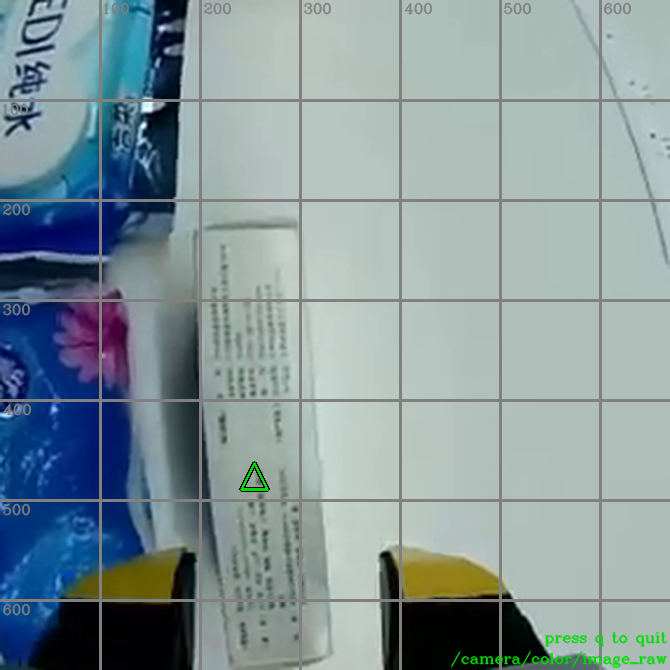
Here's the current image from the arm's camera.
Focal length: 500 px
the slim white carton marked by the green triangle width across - 3 cm.
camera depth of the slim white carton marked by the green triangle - 11 cm.
